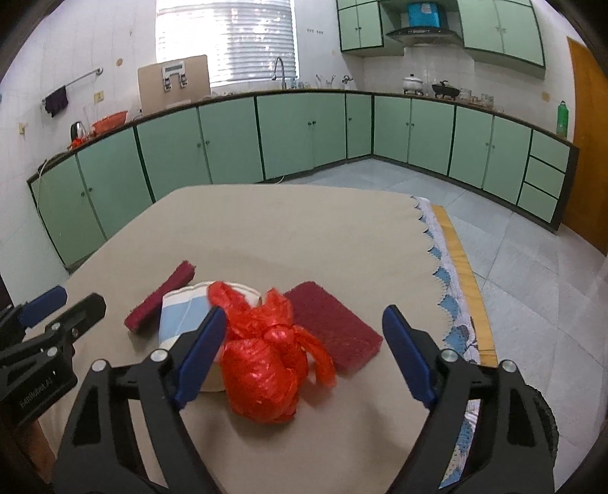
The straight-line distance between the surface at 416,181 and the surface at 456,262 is 73 inches.
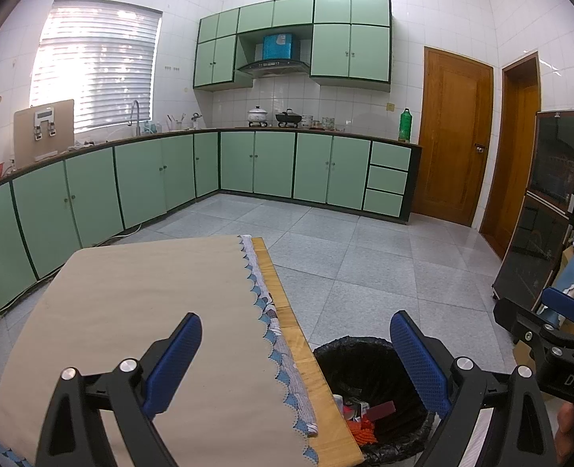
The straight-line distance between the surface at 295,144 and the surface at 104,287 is 85 inches.
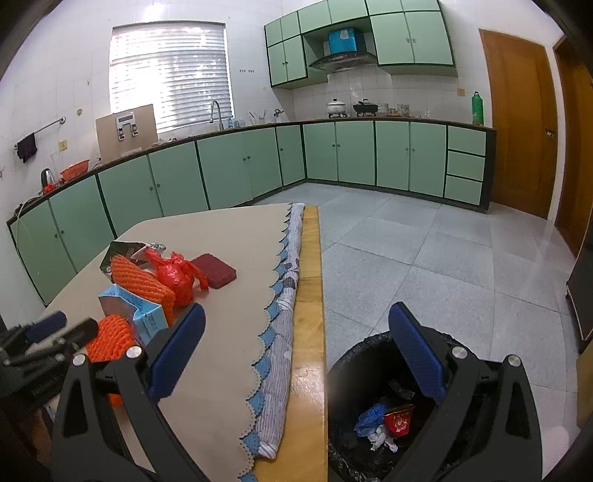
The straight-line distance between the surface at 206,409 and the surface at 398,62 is 98 inches.
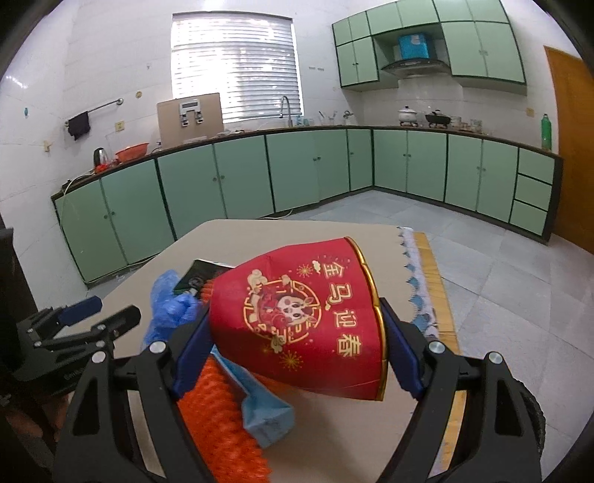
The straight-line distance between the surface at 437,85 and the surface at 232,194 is 99 inches.
